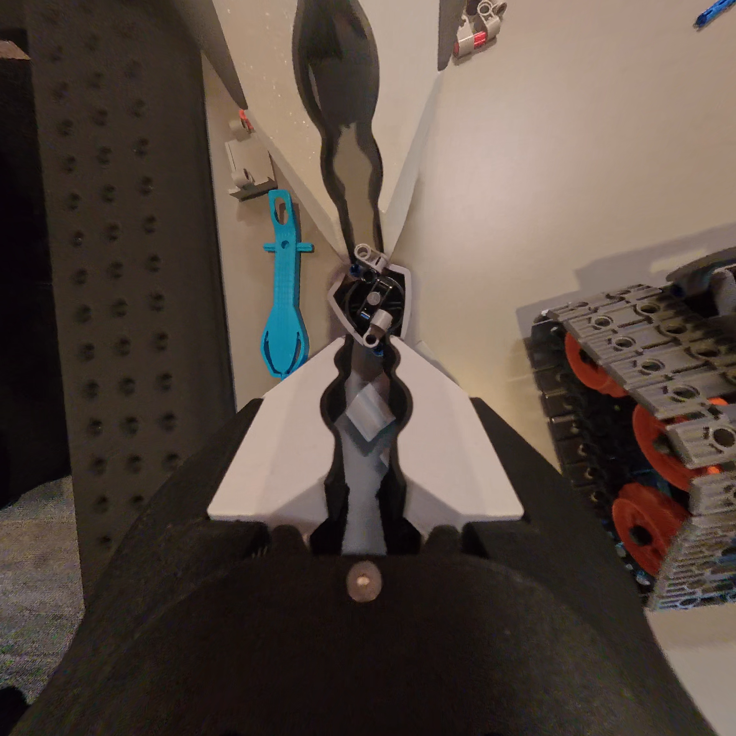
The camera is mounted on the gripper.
So how far is the spot at pixel x=196, y=328 from the spot at pixel x=647, y=236?
A: 1044 mm B: 114 mm C: 498 mm D: 238 mm
D
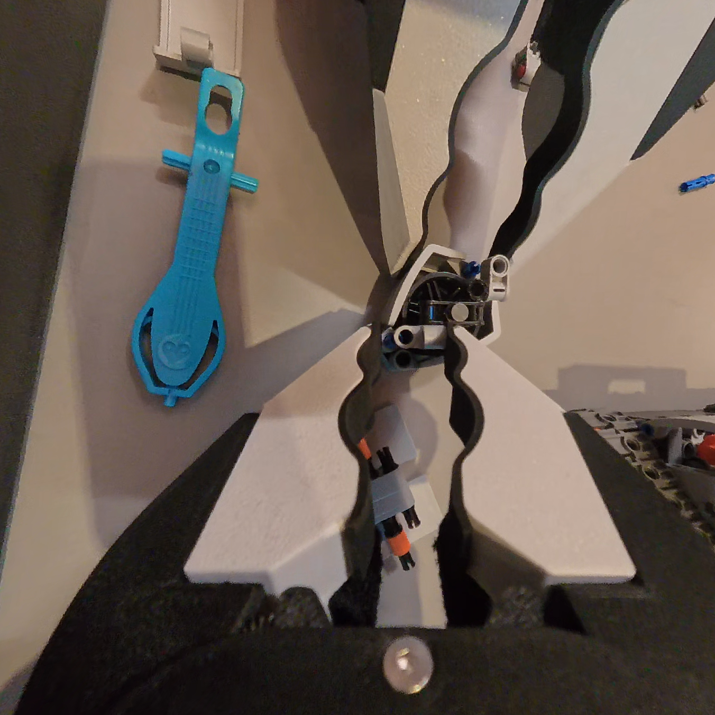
So how far is the spot at pixel x=274, y=167 from the spot at pixel x=49, y=425?
A: 70 mm B: 45 mm C: 109 mm D: 169 mm
C
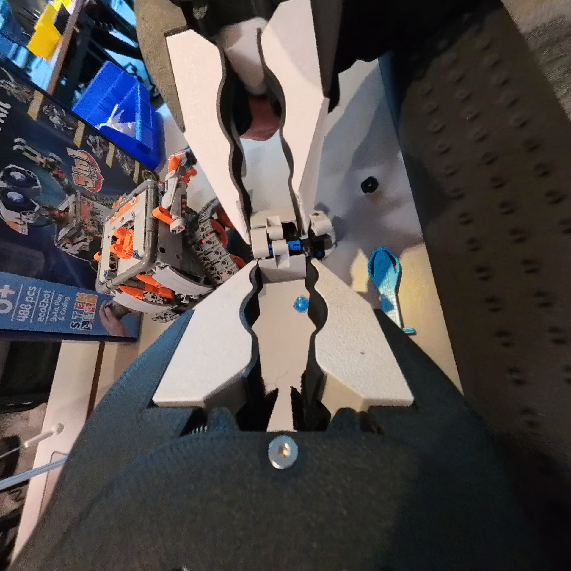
So how far is the spot at pixel x=334, y=39 from the spot at pixel x=19, y=413?
A: 6581 mm B: 1856 mm C: 3495 mm
C
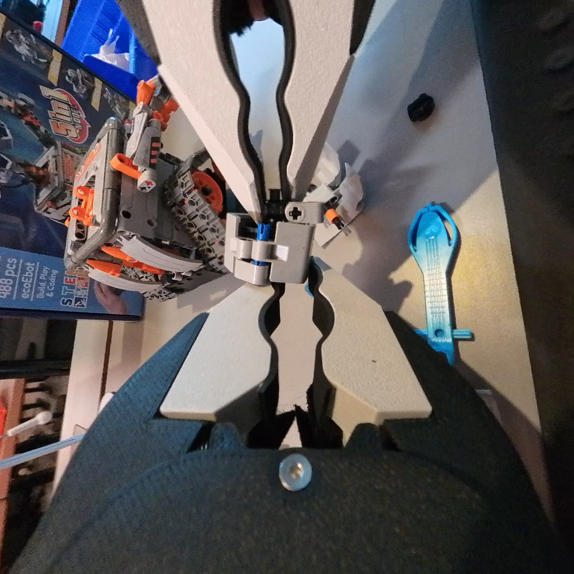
So how far is the spot at pixel x=434, y=243 from the spot at pixel x=225, y=172?
A: 117 mm B: 243 mm C: 169 mm D: 81 mm
A
